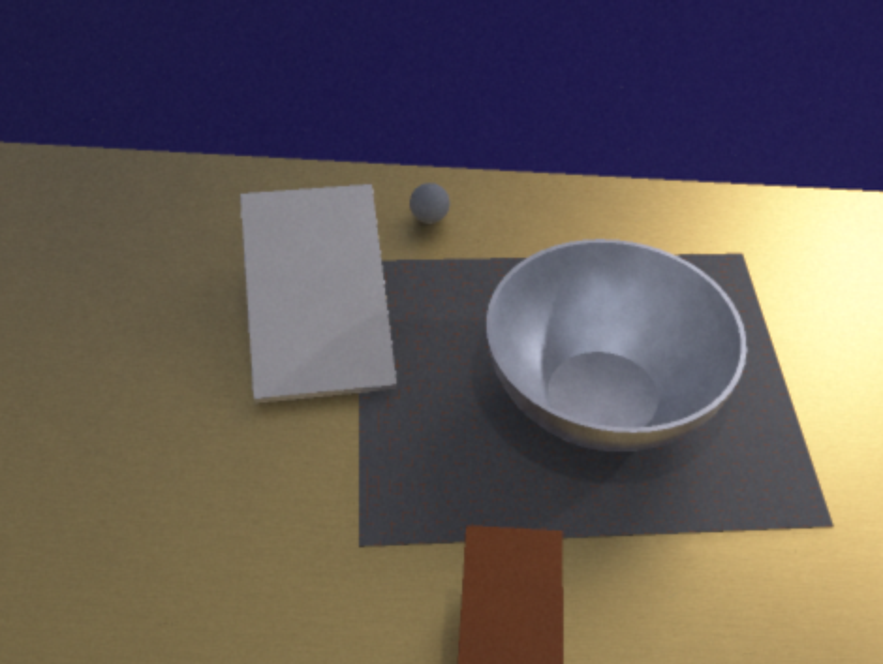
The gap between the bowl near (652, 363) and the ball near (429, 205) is 15.9 centimeters.
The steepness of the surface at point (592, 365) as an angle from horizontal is 0 degrees.
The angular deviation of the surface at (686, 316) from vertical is 31 degrees.
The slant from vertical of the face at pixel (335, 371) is 73 degrees.
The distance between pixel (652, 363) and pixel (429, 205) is 27.1 centimeters.
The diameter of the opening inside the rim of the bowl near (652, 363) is 20.3 centimeters.
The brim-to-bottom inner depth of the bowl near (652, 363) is 8.4 centimeters.
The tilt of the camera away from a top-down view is 42 degrees.
